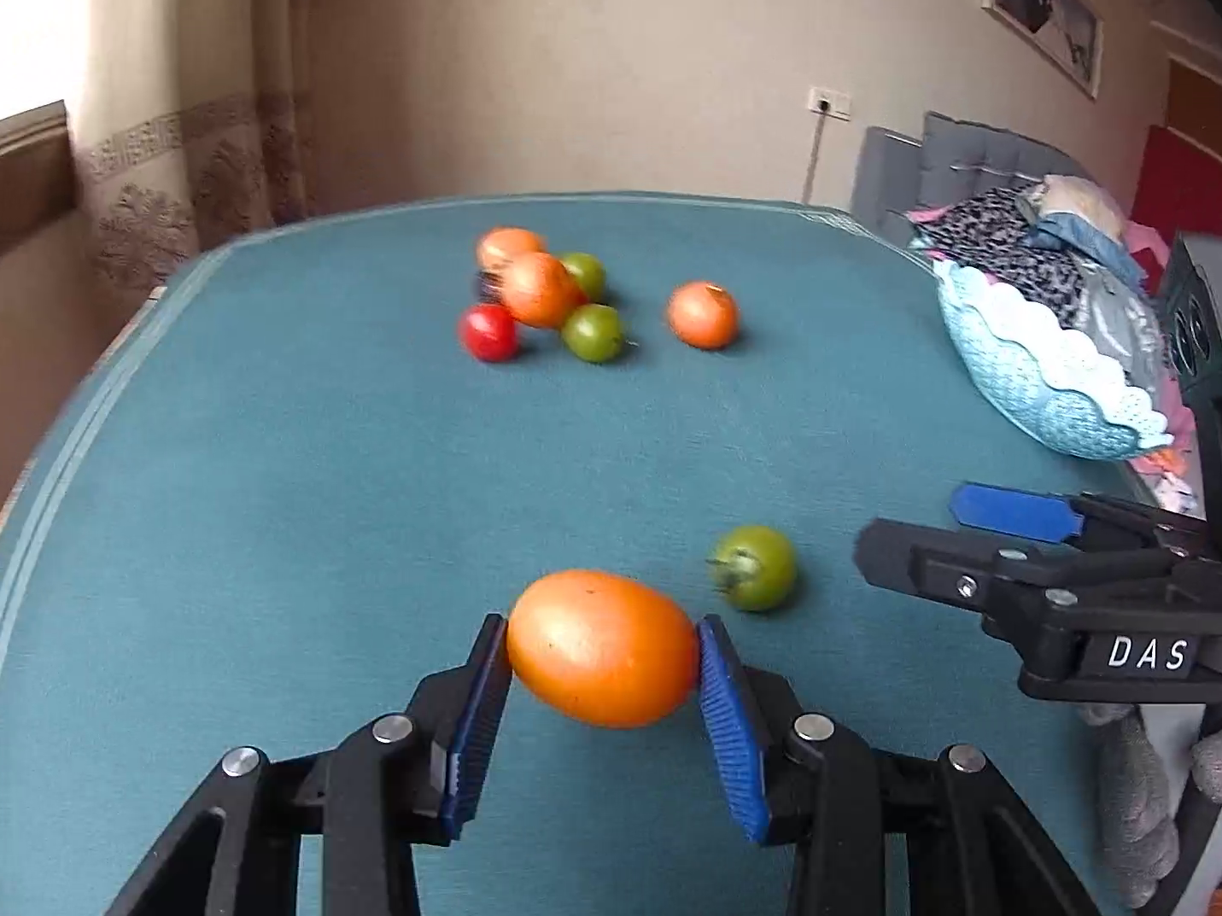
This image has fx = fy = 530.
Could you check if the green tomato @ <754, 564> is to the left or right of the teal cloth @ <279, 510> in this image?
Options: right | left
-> right
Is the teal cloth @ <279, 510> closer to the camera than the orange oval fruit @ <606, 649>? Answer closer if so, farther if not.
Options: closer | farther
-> farther
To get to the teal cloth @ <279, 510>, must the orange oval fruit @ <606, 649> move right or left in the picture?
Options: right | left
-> left
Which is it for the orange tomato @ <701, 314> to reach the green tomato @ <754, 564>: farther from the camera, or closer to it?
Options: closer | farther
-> closer
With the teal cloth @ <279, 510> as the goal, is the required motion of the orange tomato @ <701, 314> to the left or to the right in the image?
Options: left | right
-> left
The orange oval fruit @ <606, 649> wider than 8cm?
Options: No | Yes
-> No
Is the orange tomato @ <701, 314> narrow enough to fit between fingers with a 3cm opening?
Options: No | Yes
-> No
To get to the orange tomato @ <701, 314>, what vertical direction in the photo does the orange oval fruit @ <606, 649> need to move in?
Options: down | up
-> up
